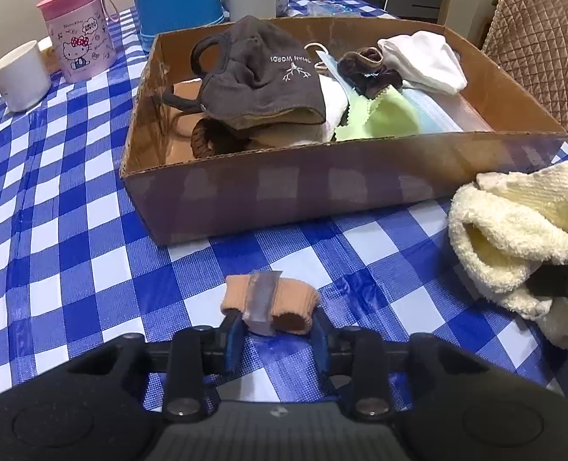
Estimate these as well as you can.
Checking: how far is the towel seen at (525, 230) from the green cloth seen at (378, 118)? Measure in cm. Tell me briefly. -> About 12.4 centimetres apart.
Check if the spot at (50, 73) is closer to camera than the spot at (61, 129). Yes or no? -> no
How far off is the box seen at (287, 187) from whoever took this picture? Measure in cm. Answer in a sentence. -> I'd say 17.4 centimetres.
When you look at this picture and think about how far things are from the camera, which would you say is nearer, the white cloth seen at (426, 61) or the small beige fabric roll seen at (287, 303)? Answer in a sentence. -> Pretty sure it's the small beige fabric roll.
